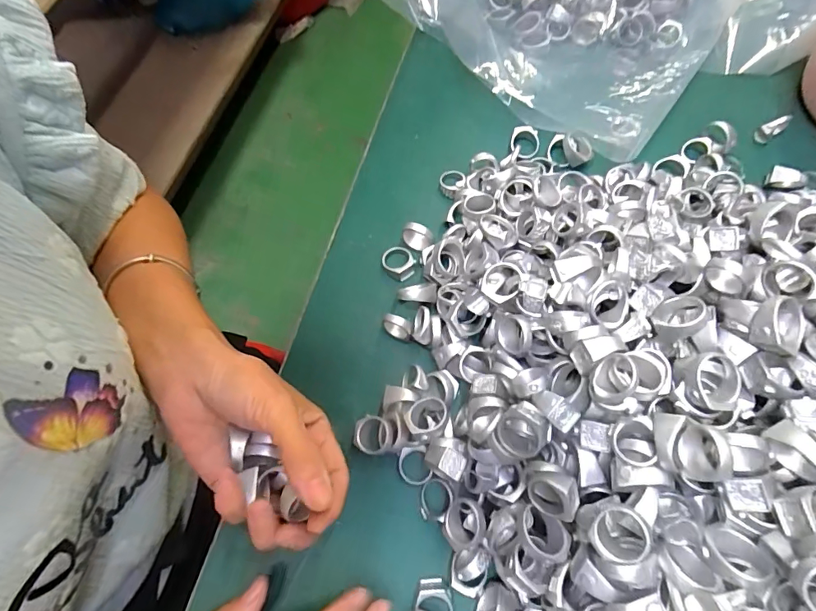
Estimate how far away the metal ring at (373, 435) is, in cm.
28.7
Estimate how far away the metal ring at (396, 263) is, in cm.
33.8
